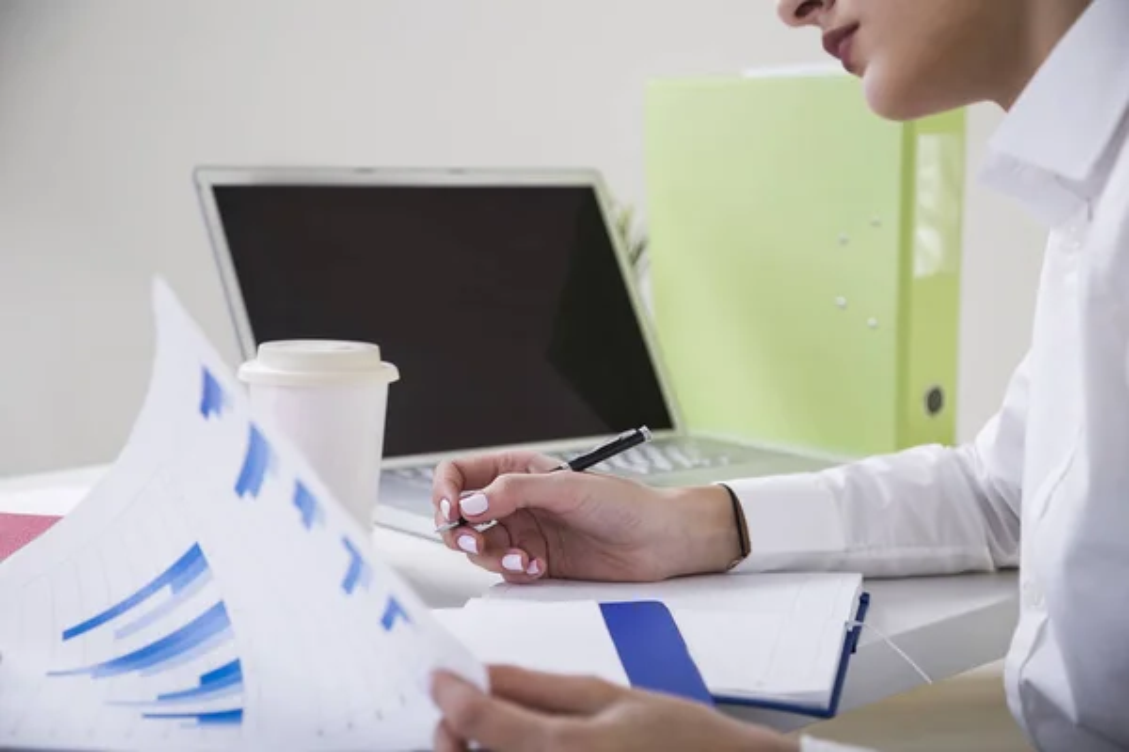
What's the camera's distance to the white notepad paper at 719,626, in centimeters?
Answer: approximately 108.8 centimeters
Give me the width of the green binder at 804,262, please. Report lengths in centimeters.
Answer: approximately 28.4 centimeters
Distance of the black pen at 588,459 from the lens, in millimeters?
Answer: approximately 1249 millimeters
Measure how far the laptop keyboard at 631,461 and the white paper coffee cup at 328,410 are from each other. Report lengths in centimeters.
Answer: approximately 35.6 centimeters
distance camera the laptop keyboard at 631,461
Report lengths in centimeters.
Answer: approximately 148.2 centimeters
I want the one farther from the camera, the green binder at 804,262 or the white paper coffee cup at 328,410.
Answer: the green binder
